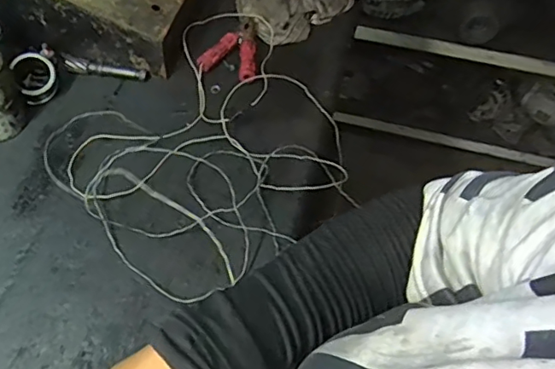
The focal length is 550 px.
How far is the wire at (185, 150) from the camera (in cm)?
69.0
